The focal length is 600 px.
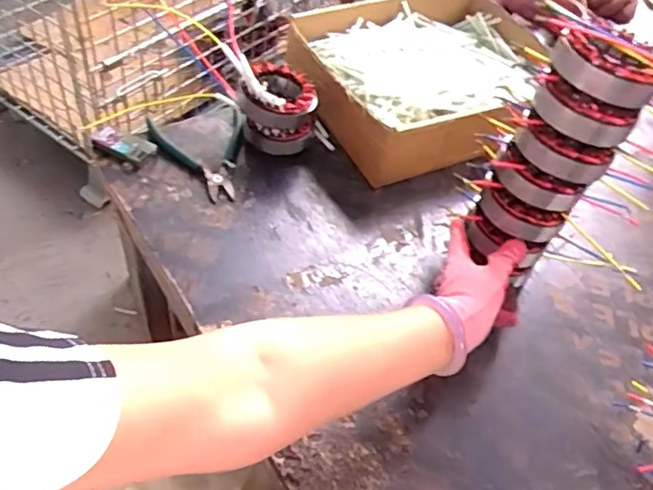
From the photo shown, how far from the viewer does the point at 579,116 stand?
48.8 cm

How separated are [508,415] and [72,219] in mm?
1119

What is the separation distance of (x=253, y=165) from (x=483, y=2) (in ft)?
1.443

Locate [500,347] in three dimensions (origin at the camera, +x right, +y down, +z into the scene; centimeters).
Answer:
(17.4, 10.3, 59.5)

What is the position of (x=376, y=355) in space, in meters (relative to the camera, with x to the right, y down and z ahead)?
(0.035, 0.077, 0.418)

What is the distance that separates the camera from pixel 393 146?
66.3 centimetres

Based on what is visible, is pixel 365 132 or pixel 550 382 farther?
pixel 365 132

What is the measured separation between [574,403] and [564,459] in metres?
0.061

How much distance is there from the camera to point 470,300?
502 millimetres

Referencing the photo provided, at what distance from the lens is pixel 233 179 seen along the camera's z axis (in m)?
0.686

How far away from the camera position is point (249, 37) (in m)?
1.474

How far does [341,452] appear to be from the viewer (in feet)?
1.666

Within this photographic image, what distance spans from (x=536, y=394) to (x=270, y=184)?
0.364 meters

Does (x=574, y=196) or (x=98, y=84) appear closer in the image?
(x=574, y=196)

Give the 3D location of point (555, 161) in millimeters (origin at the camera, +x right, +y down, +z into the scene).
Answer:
(199, -72, 517)

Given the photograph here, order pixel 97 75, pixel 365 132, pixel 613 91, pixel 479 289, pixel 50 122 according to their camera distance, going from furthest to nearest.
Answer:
1. pixel 50 122
2. pixel 97 75
3. pixel 365 132
4. pixel 479 289
5. pixel 613 91

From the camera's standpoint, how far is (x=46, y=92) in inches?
51.10

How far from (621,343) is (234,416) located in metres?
0.460

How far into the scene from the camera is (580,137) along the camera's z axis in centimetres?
49.7

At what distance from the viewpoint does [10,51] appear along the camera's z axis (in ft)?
4.686

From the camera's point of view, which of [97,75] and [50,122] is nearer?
[97,75]

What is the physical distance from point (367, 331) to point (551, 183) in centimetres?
23.3

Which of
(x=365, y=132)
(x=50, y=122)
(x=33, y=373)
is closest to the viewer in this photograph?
(x=33, y=373)
